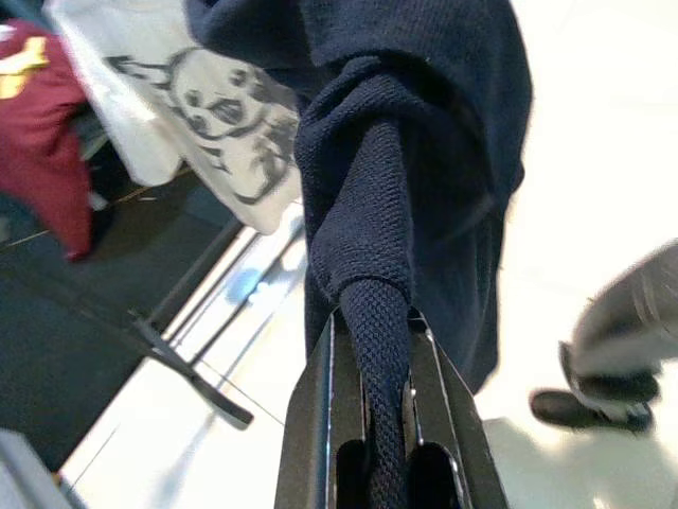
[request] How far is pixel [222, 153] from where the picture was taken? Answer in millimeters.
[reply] It's 835 mm away.
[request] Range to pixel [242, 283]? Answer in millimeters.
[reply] About 1190 mm.
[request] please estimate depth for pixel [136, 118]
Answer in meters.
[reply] Its depth is about 0.776 m.
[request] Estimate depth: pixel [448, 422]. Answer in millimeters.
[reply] Approximately 67 mm.
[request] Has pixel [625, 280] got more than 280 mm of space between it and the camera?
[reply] Yep
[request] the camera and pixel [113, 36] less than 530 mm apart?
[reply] Nope
